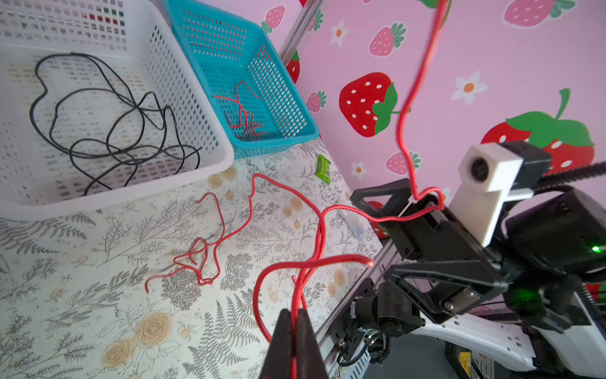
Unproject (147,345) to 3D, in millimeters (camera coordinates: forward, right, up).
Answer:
(282, -197, -186)

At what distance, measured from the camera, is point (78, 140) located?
0.320 m

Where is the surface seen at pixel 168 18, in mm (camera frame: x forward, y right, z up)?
(436, -261, 342)

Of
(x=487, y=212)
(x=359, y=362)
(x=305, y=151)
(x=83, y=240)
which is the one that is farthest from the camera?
(x=305, y=151)

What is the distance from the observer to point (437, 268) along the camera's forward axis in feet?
0.562

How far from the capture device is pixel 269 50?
1.808ft

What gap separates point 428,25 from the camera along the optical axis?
0.489 m

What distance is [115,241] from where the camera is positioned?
0.304 m

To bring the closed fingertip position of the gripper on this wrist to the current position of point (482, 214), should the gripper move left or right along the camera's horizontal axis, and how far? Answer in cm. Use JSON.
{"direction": "right", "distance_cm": 15.6}

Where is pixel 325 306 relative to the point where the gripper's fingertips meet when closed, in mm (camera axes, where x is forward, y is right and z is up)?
(364, 64, -173)

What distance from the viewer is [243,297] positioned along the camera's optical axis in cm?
37.2

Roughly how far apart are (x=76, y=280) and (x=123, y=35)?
15.32 inches

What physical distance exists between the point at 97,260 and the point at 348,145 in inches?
26.03

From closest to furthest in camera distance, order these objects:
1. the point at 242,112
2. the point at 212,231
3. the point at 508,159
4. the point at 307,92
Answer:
the point at 508,159
the point at 212,231
the point at 242,112
the point at 307,92

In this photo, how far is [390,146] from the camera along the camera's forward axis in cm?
62.5

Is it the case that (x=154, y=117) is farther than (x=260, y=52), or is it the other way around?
(x=260, y=52)

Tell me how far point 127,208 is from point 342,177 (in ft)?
1.813

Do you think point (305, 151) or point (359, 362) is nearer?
point (359, 362)

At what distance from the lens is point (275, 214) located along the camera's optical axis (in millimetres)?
480

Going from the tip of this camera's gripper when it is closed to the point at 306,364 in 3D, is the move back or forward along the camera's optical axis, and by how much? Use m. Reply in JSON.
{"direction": "back", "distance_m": 0.031}

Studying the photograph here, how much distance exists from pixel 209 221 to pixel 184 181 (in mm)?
116

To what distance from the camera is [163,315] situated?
30.3 cm

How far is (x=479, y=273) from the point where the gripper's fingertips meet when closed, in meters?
0.159

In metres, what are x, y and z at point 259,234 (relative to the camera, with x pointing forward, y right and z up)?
(0.438, -0.075, -0.074)

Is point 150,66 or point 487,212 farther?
point 150,66

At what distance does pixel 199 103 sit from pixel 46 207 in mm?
234

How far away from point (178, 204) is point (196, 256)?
0.090m
